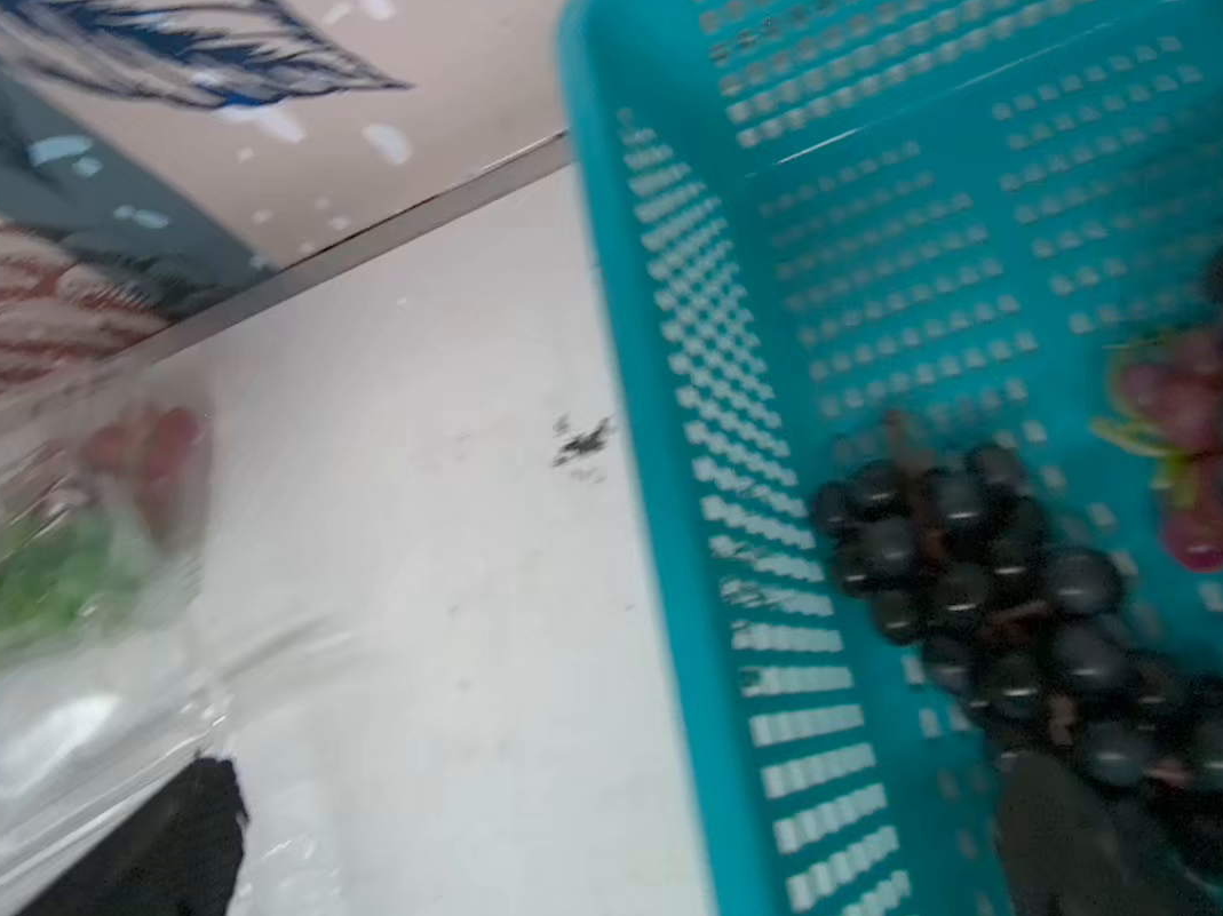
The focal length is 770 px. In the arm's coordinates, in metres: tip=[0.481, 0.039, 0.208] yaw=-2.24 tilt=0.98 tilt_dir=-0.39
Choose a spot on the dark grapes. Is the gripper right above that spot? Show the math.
Dark grapes: at (1011, 619)
Going straight down, the gripper lands at: (798, 783)
Offset right in the image ≈ 0.057 m
Offset up in the image ≈ 0.040 m
Image right, in the arm's axes = (cos(yaw), sin(yaw)) = (cos(-2.24), sin(-2.24)) = (-0.620, -0.784)
Image up, in the arm's axes = (-sin(yaw), cos(yaw)) = (0.784, -0.620)
Move = offset right × image right + offset up × image up = 0.057 × (-0.620, -0.784) + 0.040 × (0.784, -0.620) = (-0.004, -0.069) m
Goal = tip + move = (0.481, 0.039) + (-0.004, -0.069) = (0.477, -0.030) m
Length of the move = √((-0.004)² + (-0.069)²) = 0.069 m
Lined up (within 0.02 m)? 0.069 ≥ 0.02, so no
